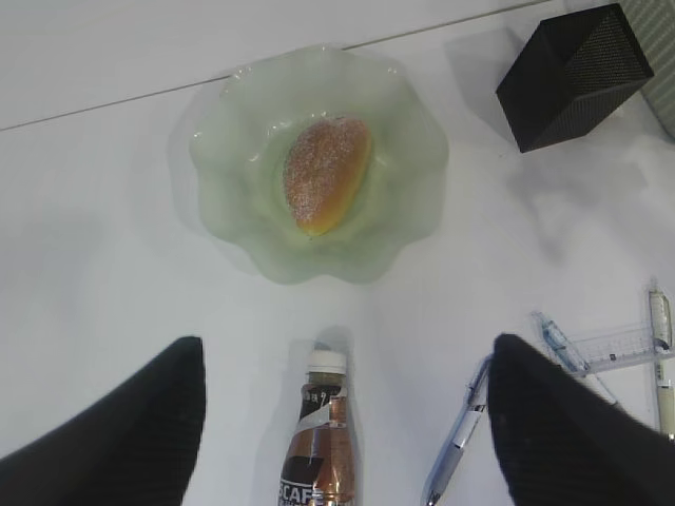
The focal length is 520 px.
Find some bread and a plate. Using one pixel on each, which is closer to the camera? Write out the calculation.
Bread: pixel (329, 157), depth ≈ 42.4 cm
Plate: pixel (272, 97), depth ≈ 47.3 cm
Depths: 42.4 < 47.3
Answer: bread
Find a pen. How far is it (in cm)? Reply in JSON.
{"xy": [475, 405], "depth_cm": 44.0}
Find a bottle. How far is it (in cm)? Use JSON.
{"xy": [317, 473], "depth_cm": 37.8}
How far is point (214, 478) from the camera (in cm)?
42.4
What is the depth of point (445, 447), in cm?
43.8
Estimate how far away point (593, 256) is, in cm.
48.8
